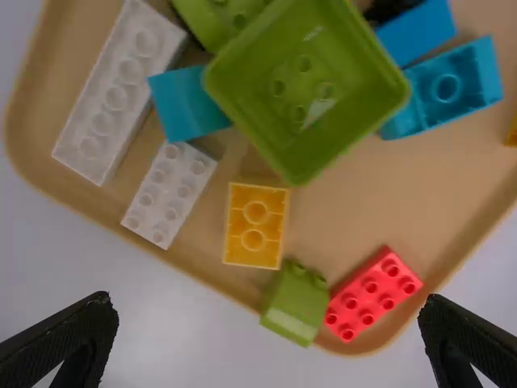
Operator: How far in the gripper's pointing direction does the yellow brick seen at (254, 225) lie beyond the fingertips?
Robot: ~8.1 cm
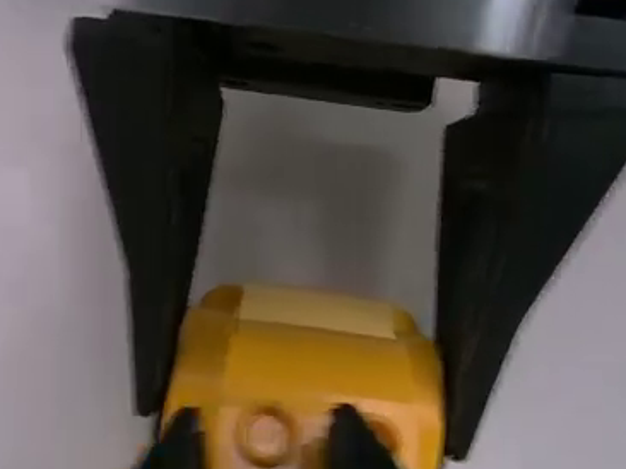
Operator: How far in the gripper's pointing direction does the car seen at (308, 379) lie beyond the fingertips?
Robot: ~1.6 cm
